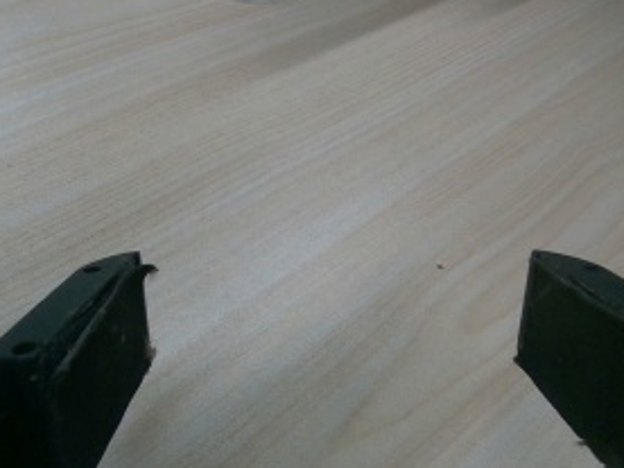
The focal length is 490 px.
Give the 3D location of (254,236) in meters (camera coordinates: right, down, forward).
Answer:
(-0.018, 0.001, 0.149)

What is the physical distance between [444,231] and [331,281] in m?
0.046

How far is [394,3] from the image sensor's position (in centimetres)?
23.3

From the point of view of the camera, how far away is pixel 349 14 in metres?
0.220

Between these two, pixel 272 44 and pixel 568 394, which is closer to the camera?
pixel 568 394

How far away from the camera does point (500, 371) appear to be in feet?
0.469

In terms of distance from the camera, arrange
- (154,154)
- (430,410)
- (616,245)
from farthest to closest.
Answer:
(616,245), (154,154), (430,410)

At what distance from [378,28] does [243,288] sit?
0.465 ft

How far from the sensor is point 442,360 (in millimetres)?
141

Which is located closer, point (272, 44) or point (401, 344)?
point (401, 344)

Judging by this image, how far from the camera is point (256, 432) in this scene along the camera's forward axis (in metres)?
0.119

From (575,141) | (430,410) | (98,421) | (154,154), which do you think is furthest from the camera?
(575,141)

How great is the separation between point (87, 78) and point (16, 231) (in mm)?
64

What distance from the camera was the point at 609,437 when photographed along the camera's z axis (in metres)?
0.077

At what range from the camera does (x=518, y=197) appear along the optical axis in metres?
0.182

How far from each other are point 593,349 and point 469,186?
0.354ft

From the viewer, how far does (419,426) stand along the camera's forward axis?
0.423ft

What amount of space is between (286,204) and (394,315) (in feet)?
0.158

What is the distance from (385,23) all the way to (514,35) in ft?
0.222

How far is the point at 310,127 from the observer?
0.584 ft

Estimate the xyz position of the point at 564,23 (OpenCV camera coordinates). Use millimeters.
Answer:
(129, -108, 257)

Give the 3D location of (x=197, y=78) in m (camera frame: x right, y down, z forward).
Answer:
(-0.042, -0.057, 0.179)
